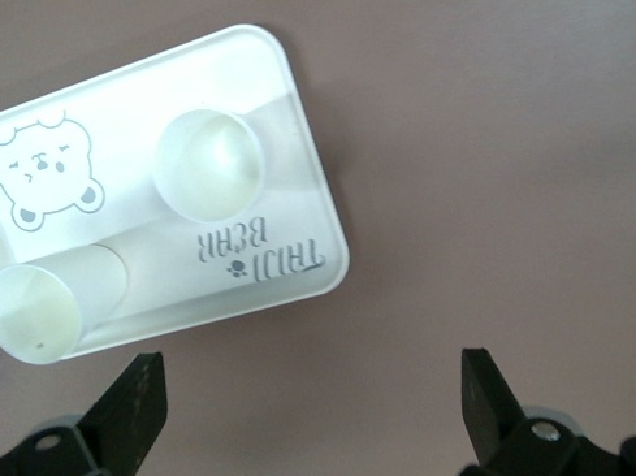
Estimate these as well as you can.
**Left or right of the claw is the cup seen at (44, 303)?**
left

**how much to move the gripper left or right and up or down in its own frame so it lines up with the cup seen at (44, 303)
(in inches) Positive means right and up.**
-7.9, -2.0

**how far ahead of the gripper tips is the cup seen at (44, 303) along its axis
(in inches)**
7.3

